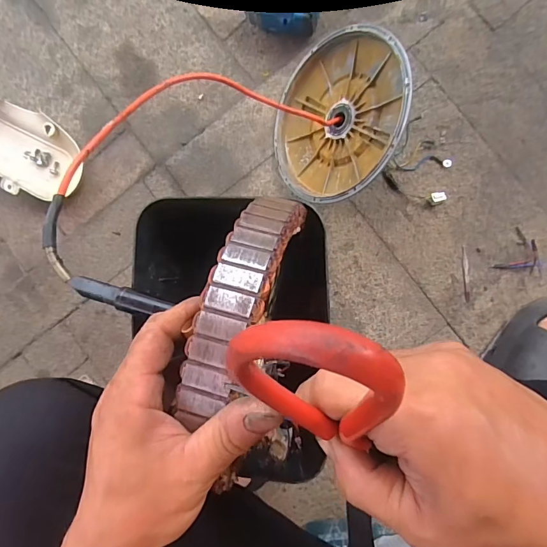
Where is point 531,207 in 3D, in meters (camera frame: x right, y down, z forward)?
(0.357, -0.091, 0.575)

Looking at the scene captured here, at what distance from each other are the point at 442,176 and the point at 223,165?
325mm

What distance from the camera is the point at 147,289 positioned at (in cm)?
35.1

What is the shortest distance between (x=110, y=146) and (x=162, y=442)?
1.951ft

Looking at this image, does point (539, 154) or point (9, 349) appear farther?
point (9, 349)

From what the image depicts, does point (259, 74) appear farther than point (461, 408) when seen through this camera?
Yes

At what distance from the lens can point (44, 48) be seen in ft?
2.25

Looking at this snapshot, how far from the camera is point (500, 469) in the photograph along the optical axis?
0.467 ft

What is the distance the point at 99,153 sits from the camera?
2.235ft

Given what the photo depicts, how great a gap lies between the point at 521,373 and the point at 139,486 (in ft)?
1.67

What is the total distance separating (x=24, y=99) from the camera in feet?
2.29

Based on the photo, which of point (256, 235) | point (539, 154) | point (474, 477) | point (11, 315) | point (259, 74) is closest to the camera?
point (474, 477)

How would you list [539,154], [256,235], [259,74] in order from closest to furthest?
[256,235]
[539,154]
[259,74]

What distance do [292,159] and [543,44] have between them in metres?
0.37

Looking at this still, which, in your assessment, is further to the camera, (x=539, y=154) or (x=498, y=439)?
(x=539, y=154)

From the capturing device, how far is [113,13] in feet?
2.20

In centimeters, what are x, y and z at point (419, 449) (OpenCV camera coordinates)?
(5.2, 6.2, 14.7)

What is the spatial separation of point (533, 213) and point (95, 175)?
2.194ft

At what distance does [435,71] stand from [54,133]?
1.942 ft

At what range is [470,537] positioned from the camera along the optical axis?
0.488ft

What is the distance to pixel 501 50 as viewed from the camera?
57.5cm

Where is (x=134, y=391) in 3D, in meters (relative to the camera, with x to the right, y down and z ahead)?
(-0.068, 0.058, 0.203)

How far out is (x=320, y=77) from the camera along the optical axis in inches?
23.03
